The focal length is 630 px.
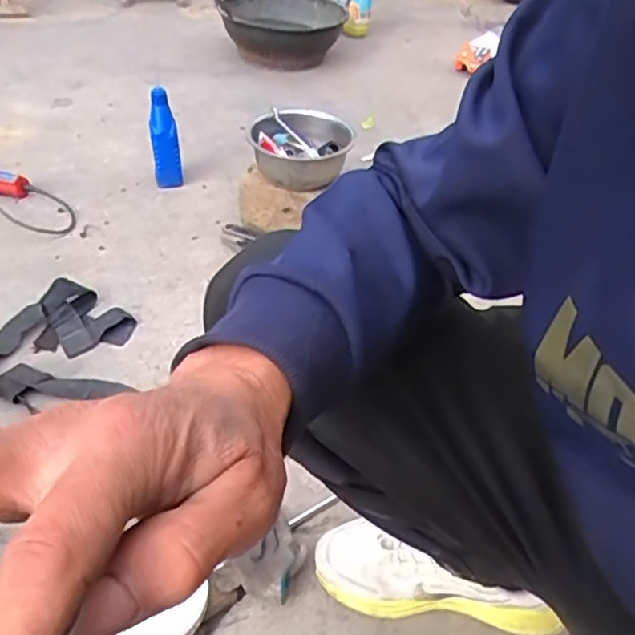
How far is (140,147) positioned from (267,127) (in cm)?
44.4

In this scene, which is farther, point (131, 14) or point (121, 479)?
point (131, 14)

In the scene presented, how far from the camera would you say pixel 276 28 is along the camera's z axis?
5.811 feet

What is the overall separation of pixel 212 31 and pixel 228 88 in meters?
0.461

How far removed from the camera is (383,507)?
510 mm

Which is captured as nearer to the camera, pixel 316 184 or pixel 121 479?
pixel 121 479

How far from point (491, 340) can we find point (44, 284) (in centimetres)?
77.3

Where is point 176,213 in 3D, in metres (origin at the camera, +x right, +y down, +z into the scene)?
(-0.269, -0.198, 1.197)

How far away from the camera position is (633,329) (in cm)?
26.1

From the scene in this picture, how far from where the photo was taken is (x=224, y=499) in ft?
0.608

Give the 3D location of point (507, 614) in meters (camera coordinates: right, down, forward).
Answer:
(0.192, 0.301, 0.636)

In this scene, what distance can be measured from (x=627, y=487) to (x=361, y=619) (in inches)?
16.42

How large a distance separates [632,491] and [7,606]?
0.311 m

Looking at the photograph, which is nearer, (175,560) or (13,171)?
(175,560)

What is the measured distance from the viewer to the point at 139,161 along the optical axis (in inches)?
52.87

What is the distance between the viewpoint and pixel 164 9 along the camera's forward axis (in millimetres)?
2128

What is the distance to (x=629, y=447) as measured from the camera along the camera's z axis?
0.297 m

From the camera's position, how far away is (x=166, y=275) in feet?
3.407

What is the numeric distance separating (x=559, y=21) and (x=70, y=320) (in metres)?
0.820

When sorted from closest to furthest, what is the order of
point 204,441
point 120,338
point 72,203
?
point 204,441, point 120,338, point 72,203

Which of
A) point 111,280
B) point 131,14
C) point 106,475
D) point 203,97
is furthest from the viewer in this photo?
point 131,14

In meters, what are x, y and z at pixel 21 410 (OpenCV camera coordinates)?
(-0.392, 0.123, 0.830)

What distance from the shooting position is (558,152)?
10.94 inches
